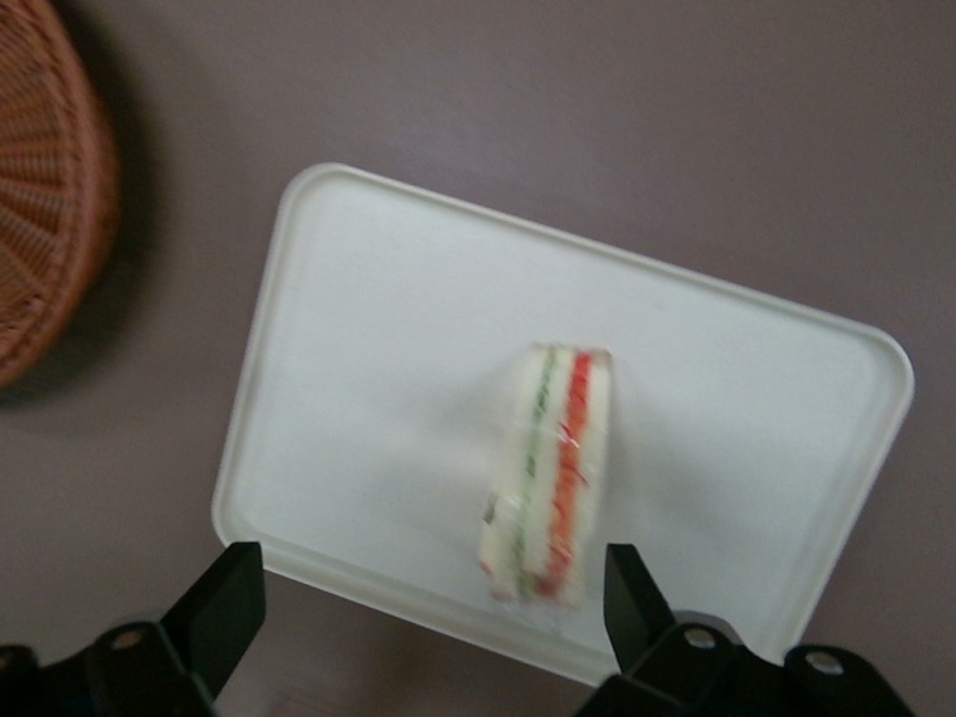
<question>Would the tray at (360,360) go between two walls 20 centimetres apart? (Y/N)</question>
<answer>N.</answer>
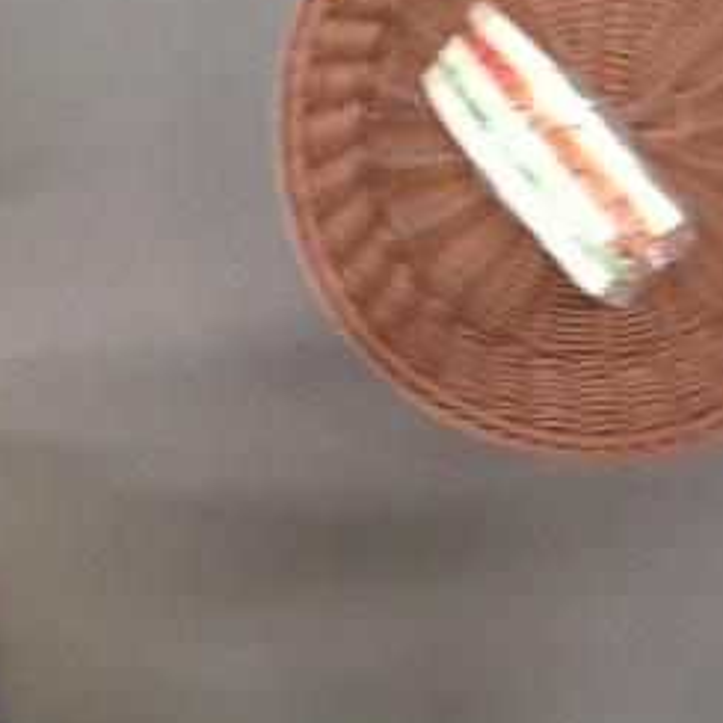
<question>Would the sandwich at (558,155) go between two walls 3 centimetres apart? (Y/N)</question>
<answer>N.</answer>
